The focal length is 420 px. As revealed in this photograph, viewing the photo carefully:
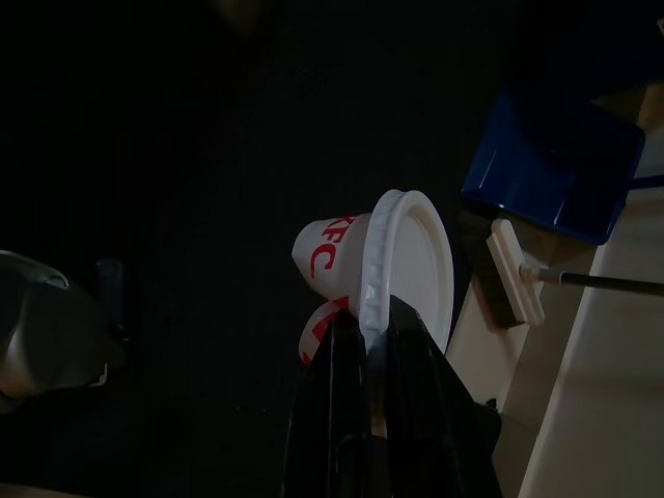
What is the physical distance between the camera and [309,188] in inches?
23.43

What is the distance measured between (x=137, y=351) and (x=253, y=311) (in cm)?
16.2

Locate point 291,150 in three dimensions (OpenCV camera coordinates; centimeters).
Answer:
(-5.8, -13.0, 58.8)

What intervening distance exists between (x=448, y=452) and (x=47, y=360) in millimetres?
380

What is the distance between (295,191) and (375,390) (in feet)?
1.709

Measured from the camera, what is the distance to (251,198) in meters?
0.587

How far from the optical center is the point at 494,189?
0.633m

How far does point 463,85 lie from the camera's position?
2.077ft

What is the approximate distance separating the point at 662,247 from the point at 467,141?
0.287m

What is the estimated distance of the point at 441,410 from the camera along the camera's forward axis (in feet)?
0.224

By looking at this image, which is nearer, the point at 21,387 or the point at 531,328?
the point at 21,387

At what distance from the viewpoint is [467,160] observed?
637 millimetres

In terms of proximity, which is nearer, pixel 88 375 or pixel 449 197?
pixel 88 375

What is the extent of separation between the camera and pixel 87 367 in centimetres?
44.7

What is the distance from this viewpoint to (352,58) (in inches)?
23.54

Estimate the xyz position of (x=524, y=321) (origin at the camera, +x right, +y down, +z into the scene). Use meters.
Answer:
(0.274, 0.110, 0.598)

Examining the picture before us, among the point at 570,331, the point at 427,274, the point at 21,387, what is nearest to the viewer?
the point at 427,274

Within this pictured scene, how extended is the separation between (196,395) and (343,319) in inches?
22.20

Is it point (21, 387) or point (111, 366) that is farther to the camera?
point (111, 366)

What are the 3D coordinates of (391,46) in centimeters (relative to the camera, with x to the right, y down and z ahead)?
(8.6, -28.8, 60.9)

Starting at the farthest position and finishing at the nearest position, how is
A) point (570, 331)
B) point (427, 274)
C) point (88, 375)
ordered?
point (570, 331) → point (88, 375) → point (427, 274)

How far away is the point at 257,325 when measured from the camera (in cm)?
60.2

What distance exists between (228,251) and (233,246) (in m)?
0.010
